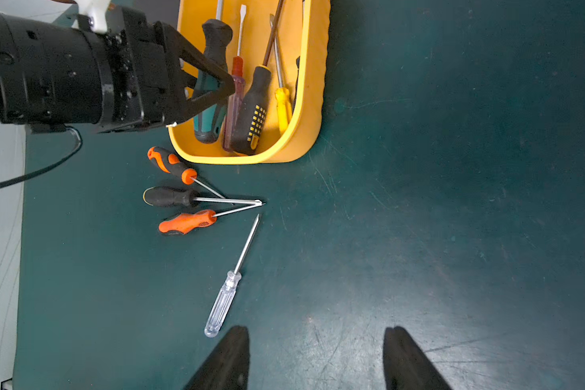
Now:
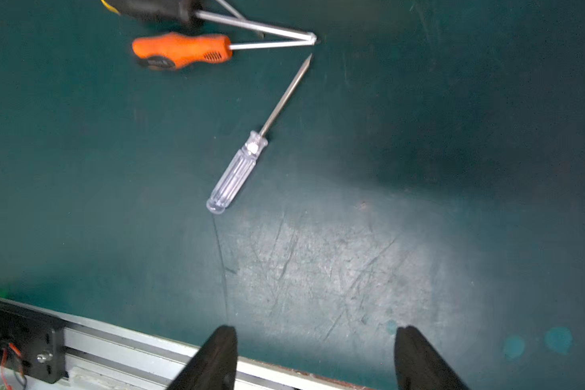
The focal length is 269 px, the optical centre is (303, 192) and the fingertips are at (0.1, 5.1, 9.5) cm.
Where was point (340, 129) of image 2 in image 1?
[286, 261]
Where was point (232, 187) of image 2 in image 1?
[221, 314]
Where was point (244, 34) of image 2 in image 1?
[222, 205]
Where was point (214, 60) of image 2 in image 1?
[205, 225]
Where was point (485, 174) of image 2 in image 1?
[389, 285]
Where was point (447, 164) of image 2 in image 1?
[360, 280]
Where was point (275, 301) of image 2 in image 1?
out of view
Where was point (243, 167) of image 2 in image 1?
[226, 298]
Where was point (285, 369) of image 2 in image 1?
out of view
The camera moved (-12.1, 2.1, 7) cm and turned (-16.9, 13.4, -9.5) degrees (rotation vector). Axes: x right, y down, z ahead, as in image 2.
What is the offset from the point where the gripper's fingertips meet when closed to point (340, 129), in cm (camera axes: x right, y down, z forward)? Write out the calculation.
In image 1: (286, 261)
Lens distortion: small
Without the rotation = (286, 261) rotated by (16.9, -13.4, 9.5) degrees = (217, 172)
Shift in x = 217 - 340 = -123 px
Pixels from centre = 217 - 303 = -86 px
Depth = (focal length * move right - pixels from centre * move ahead) / shift = (269 * (-12.1) - (-86) * 7) / (-123) = (-3254.9 - (-602)) / (-123) = -2652.9 / (-123) = 21.6 cm
Right of the camera ≈ 3.0 cm
Down from the camera ≈ -4.6 cm
From the fingertips = (right, down, depth) - fingertips = (3.0, -4.6, 21.6) - (0.1, 5.1, 9.5) = (2.9, -9.7, 12.1) cm
If I closed now, would that point be between the fingertips? no
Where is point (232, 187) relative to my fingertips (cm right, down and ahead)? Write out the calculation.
In image 1: (221, 314)
Lens distortion: small
Without the rotation = (221, 314) rotated by (16.9, -13.4, 9.5) degrees = (142, 215)
Shift in x = 142 - 232 = -90 px
Pixels from centre = 142 - 303 = -161 px
Depth = (focal length * move right - pixels from centre * move ahead) / shift = (269 * (-12.1) - (-161) * 7) / (-90) = (-3254.9 - (-1127)) / (-90) = -2127.9 / (-90) = 23.6 cm
Right of the camera = (x - centre x) * depth / focal length = (232 - 303) * 23.6 / 269 = -6.2 cm
Down from the camera = (y - centre y) * depth / focal length = (187 - 192) * 23.6 / 269 = -0.4 cm
From the fingertips = (right, down, depth) - fingertips = (-6.2, -0.4, 23.6) - (0.1, 5.1, 9.5) = (-6.3, -5.5, 14.1) cm
If I closed now, would that point be between the fingertips? no
